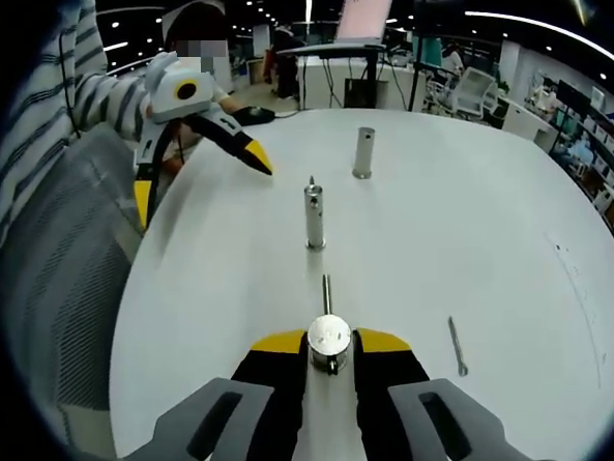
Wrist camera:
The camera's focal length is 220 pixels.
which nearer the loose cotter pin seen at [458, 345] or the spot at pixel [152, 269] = The loose cotter pin seen at [458, 345]
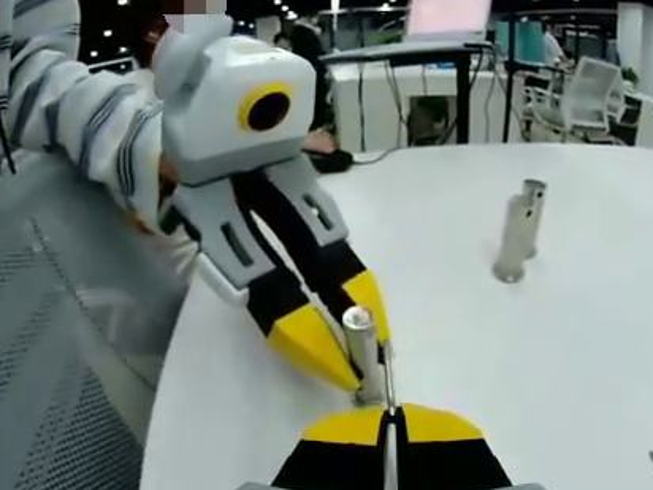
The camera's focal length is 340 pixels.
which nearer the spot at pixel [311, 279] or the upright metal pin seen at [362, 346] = The upright metal pin seen at [362, 346]
